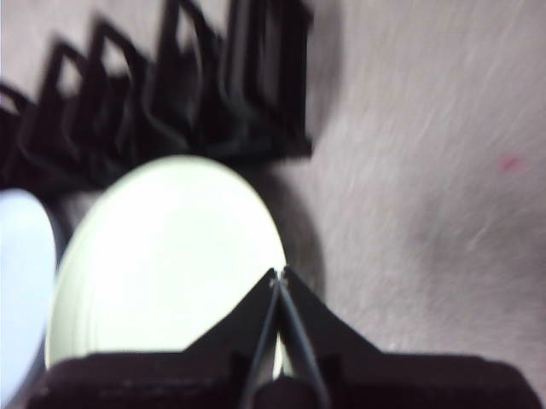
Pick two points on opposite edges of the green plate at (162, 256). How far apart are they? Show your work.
Physical span ≈ 18.0 cm
Edge pixels: (45, 353), (248, 184)
Span in pixels = sqrt((248 - 45)^2 + (353 - 184)^2) = 264 px
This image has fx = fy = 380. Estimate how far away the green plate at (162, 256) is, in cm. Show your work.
Depth = focal length * physical span / span in pixels = 380 * 18.0 / 264 = 25.9 cm
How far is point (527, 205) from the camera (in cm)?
18.5
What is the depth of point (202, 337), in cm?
8.6
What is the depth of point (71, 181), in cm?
32.8
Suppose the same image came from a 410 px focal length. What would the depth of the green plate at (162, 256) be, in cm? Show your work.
Depth = focal length * physical span / span in pixels = 410 * 18.0 / 264 = 28.0 cm
